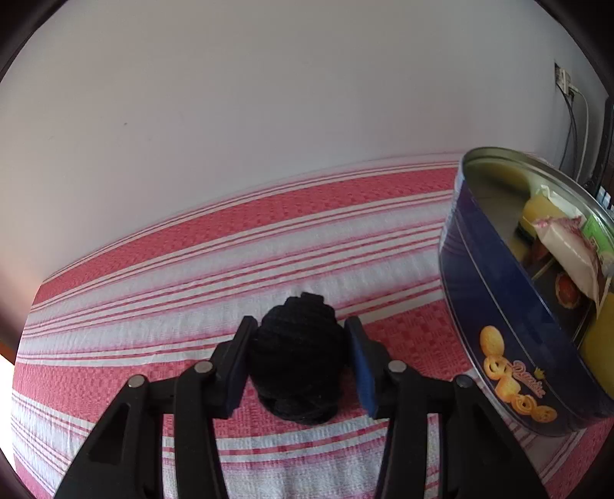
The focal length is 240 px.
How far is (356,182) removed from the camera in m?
0.244

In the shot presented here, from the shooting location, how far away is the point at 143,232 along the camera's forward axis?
0.250 m

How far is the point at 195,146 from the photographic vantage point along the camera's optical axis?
216 mm

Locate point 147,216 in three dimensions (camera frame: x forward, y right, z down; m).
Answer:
(0.255, -0.199, -0.058)

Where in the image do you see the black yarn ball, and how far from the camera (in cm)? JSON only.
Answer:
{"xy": [297, 357], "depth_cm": 9.1}

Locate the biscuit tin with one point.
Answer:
(499, 307)

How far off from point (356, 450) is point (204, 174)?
0.285m

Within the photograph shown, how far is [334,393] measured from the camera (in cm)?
9.0

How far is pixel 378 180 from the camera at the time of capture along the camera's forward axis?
242mm

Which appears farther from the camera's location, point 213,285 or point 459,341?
point 213,285

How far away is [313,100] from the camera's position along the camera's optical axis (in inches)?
8.35

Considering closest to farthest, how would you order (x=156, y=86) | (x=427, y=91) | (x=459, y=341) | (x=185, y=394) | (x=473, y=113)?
(x=185, y=394) → (x=459, y=341) → (x=156, y=86) → (x=427, y=91) → (x=473, y=113)

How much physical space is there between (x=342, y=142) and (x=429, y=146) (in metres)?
0.146

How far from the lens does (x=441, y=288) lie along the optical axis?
0.141 meters

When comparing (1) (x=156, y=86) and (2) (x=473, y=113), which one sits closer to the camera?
(1) (x=156, y=86)

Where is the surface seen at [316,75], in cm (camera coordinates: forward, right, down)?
(19.1, 1.6, -19.5)

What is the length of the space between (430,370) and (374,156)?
265 millimetres

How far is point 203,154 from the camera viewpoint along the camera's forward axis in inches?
8.89

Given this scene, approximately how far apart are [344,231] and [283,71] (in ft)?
0.575
